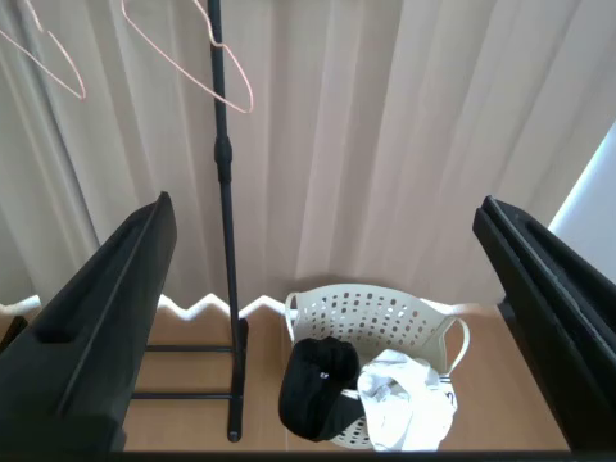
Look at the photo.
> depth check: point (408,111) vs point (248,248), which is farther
point (248,248)
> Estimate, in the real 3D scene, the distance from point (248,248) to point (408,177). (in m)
0.532 meters
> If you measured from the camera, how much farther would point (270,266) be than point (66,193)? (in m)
0.356 meters
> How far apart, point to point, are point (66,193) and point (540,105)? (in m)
1.220 meters
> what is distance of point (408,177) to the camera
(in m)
1.153 meters
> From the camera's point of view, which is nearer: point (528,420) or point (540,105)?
point (540,105)
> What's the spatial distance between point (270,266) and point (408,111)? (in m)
0.687 meters
